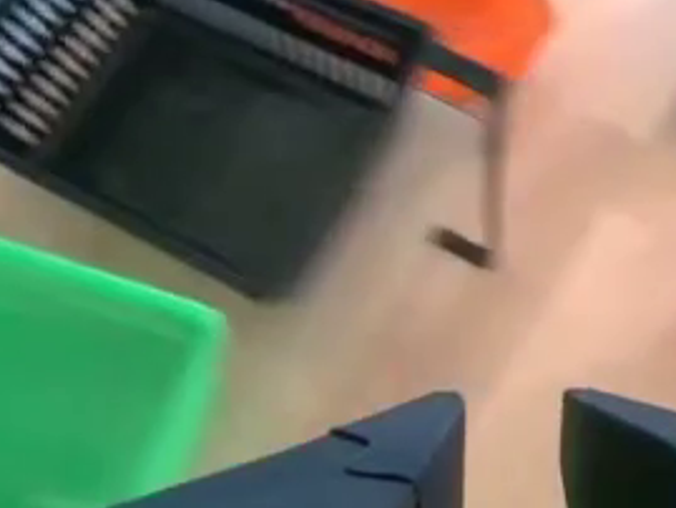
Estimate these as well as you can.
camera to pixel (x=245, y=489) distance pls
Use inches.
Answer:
2.5 inches.
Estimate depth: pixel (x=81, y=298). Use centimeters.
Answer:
Its depth is about 28.9 centimeters.
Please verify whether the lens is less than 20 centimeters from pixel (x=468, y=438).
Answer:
no
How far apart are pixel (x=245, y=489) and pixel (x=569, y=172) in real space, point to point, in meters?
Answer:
The distance is about 0.451 meters.
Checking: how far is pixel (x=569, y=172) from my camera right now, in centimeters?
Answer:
That's 48.5 centimeters.
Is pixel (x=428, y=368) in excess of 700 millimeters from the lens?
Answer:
no
